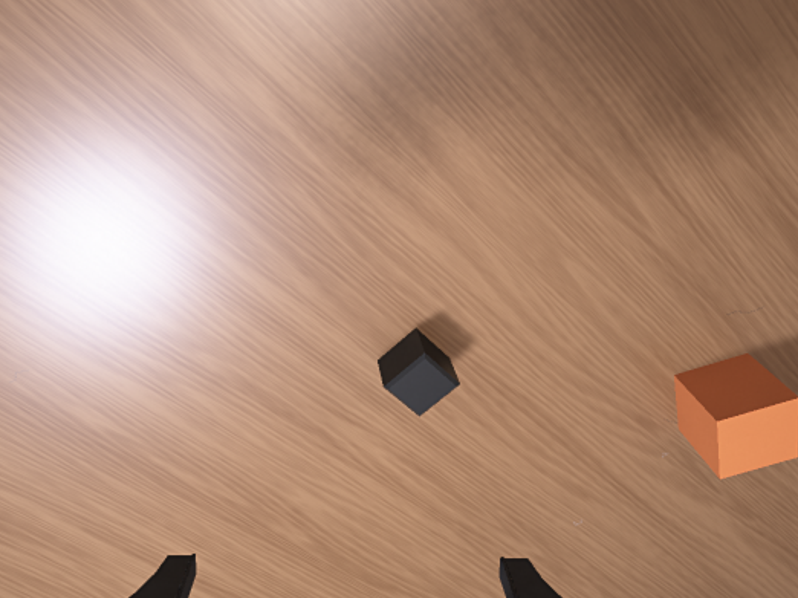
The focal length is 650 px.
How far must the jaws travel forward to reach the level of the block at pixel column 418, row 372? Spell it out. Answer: One hundred four millimetres.
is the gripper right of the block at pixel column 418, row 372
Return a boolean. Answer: False
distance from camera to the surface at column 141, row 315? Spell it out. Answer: Two hundred forty-eight millimetres.
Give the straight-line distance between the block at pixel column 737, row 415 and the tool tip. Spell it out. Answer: One hundred eighty-seven millimetres.
